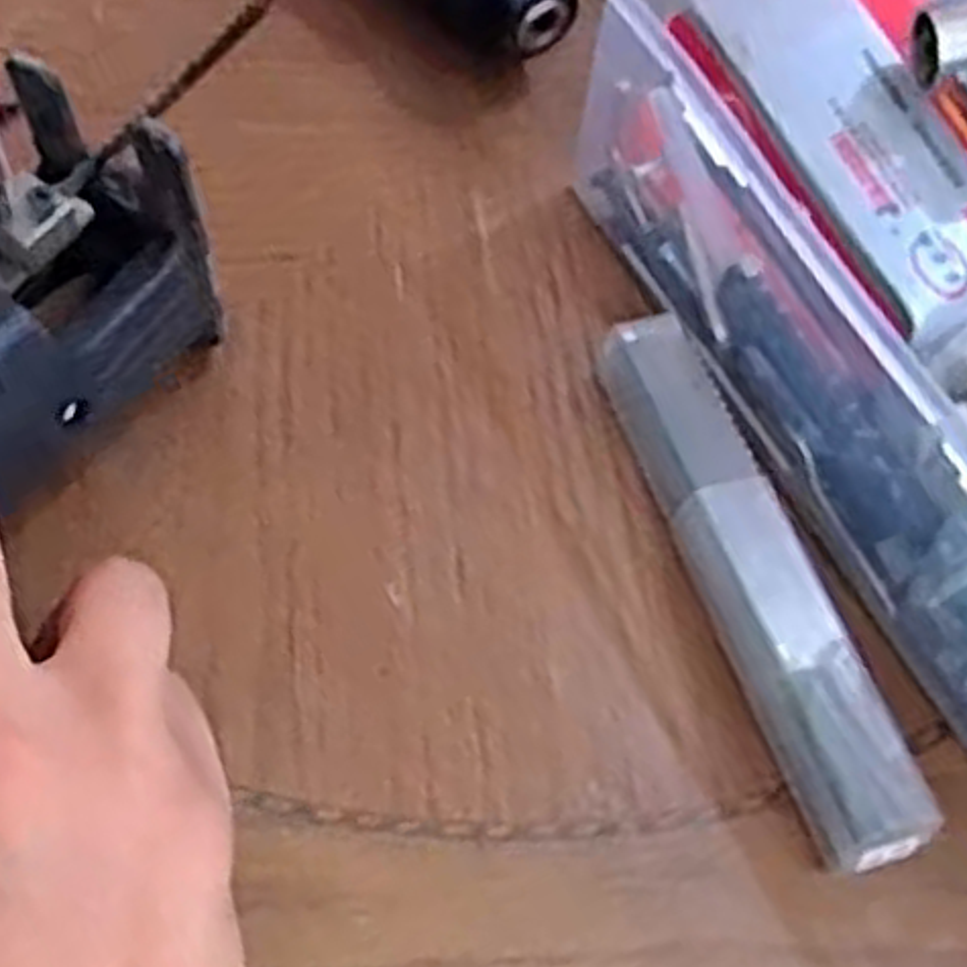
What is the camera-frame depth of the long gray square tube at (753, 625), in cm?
32.7
